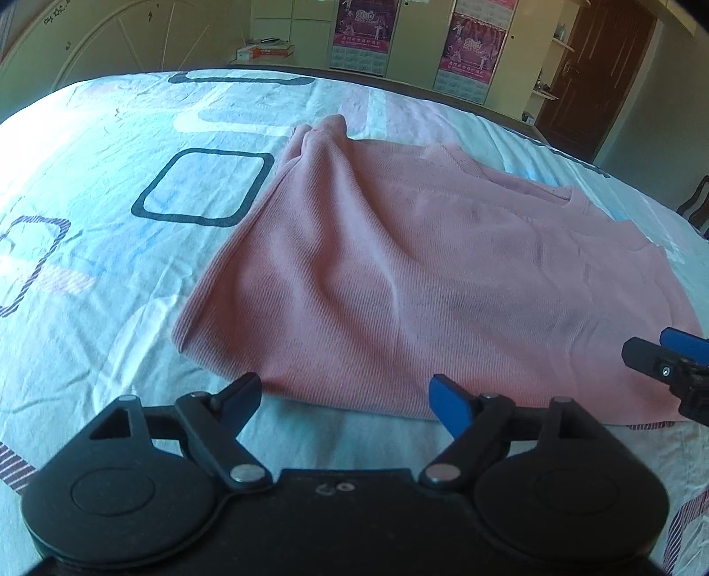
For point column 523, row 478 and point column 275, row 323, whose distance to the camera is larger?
Between point column 523, row 478 and point column 275, row 323, the object deeper in the scene is point column 275, row 323.

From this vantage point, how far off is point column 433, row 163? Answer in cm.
The camera sees point column 433, row 163 at a depth of 30.7 cm.

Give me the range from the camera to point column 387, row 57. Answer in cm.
The depth of point column 387, row 57 is 185.0 cm.

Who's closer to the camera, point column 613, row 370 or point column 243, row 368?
Of point column 243, row 368 and point column 613, row 370, the one nearer the lens is point column 243, row 368.

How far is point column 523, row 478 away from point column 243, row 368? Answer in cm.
The actual distance between point column 523, row 478 and point column 243, row 368 is close to 14.1 cm.

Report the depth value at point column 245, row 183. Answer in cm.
Looking through the camera, point column 245, row 183 is about 26.3 cm away.

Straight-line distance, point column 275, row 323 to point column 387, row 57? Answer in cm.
Measured in 3D, the distance from point column 275, row 323 to point column 387, row 57 is 242.2 cm.

